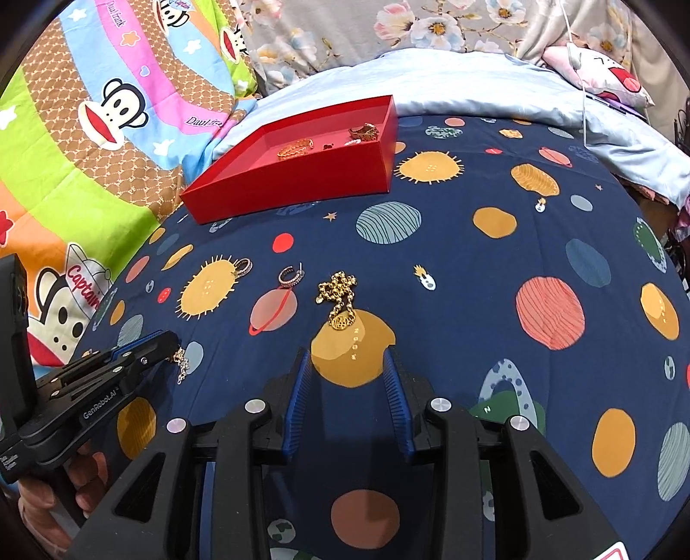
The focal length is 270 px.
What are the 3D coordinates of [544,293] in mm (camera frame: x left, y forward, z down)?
(-115, 124, 2)

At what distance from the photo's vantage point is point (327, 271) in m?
0.18

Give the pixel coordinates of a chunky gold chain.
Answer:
[339,297]

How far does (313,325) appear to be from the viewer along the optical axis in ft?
0.51

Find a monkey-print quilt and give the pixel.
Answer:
(99, 142)

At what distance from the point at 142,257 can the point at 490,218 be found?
428mm

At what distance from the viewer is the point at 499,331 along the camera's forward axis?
0.397 ft

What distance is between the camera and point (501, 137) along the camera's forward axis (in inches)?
10.34

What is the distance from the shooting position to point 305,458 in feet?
0.35

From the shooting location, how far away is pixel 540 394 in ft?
0.31

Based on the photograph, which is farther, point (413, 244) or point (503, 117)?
point (503, 117)

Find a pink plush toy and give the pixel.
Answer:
(604, 82)

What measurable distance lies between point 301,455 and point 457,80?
2.327ft

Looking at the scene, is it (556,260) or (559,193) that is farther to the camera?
(559,193)

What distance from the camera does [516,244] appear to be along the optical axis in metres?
0.15

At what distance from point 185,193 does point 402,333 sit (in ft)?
0.93

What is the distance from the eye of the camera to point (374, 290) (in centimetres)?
16.0

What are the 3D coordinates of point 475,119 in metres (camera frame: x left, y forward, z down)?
(-0.200, 0.317, -0.266)

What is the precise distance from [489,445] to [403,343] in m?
0.08

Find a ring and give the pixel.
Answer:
(242,267)

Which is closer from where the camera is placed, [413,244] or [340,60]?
[413,244]

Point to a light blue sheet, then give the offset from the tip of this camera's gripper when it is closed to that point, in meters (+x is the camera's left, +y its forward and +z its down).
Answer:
[474,90], offset (-0.236, 0.219, -0.408)

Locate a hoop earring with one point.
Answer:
(290,275)
